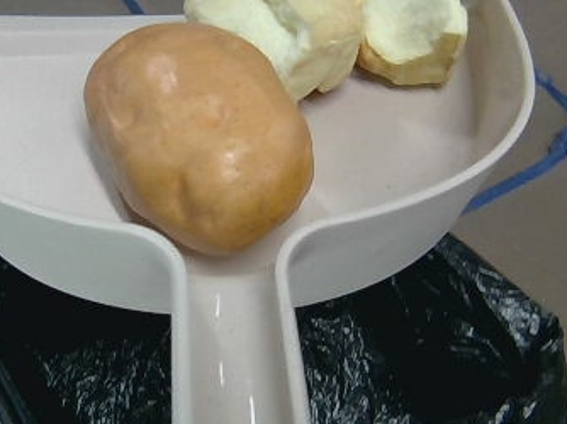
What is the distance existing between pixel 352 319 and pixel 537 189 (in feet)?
0.655

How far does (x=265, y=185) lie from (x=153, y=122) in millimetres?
34

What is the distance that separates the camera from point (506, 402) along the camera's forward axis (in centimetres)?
36.5

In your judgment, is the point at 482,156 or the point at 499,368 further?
the point at 499,368

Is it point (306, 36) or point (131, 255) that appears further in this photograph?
point (306, 36)

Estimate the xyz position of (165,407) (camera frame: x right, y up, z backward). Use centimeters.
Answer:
(-6.8, -11.3, -44.6)

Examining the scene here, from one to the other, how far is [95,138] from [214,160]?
0.146ft

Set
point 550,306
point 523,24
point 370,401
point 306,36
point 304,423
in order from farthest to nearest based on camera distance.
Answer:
point 523,24 > point 550,306 > point 370,401 > point 306,36 > point 304,423

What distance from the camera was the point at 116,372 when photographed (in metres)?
0.451

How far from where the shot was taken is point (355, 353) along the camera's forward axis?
1.545 feet

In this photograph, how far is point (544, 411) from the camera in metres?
0.362

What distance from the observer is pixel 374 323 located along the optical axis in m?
0.469

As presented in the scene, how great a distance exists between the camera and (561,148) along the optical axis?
0.619m

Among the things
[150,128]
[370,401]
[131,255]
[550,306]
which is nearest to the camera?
[131,255]

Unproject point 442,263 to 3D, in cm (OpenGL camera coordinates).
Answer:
(7.8, -2.6, -40.1)

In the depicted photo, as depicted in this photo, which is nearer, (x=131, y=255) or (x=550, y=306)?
(x=131, y=255)

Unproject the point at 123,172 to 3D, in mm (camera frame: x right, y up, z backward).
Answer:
(-43, 11, -209)

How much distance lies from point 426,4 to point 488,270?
179 millimetres

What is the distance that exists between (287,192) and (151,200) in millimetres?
36

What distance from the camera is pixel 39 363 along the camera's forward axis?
0.437 metres

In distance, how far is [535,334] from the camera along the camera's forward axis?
1.236 ft

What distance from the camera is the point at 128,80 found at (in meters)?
0.214
